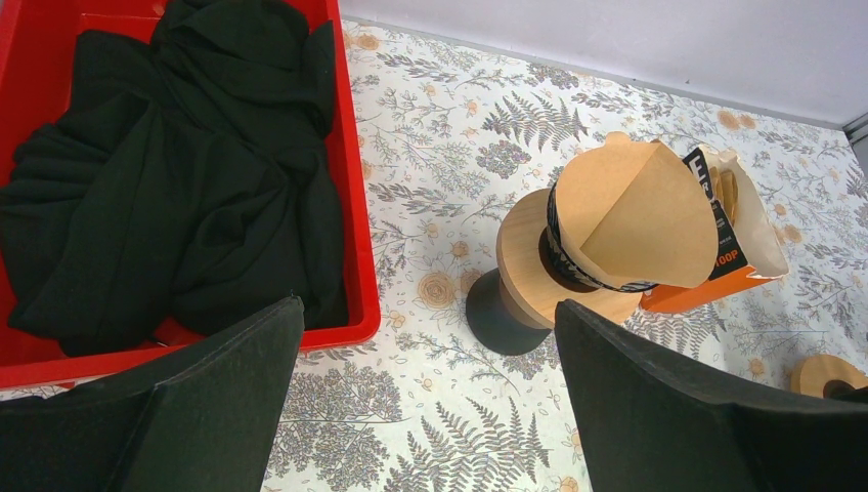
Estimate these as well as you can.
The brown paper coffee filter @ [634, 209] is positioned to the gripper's right.
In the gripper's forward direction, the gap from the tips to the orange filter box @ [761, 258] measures 7 in.
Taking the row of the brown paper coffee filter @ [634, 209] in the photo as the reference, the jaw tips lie below it.
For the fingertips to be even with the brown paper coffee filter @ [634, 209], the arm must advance 5 in.
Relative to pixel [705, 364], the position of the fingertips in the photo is higher.
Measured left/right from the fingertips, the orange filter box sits 13 in to the right.
